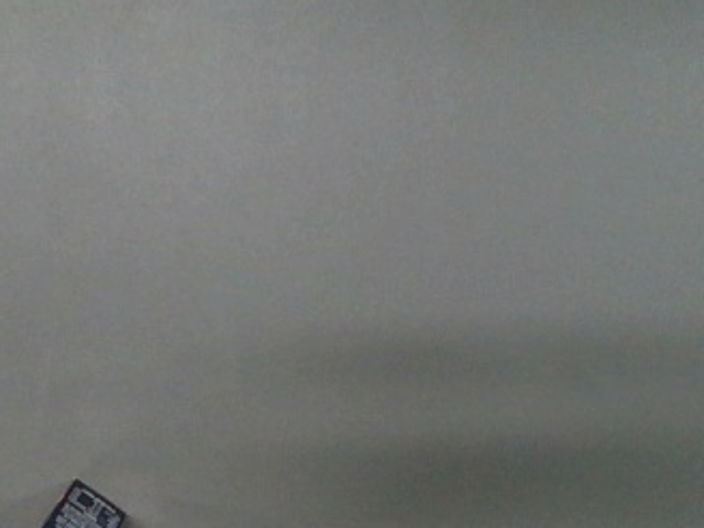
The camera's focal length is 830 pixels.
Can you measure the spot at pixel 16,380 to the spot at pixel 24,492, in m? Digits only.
0.078
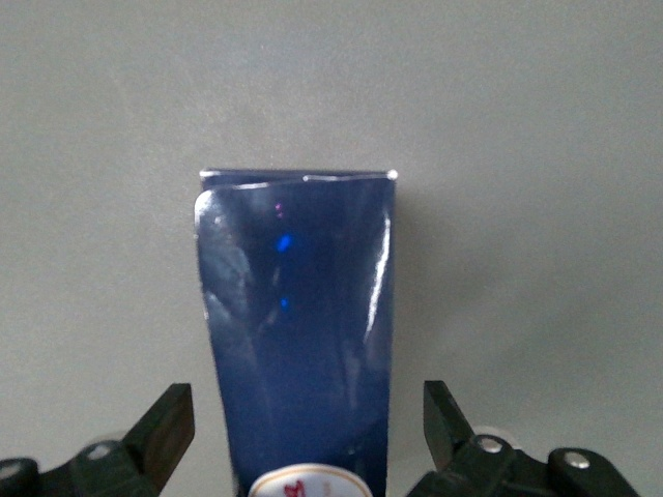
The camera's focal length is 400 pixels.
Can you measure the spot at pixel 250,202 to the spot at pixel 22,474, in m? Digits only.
0.085
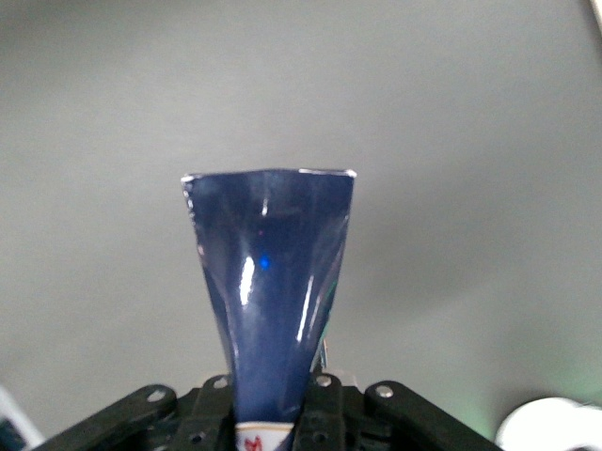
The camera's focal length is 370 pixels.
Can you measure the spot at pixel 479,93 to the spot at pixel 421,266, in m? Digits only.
0.261
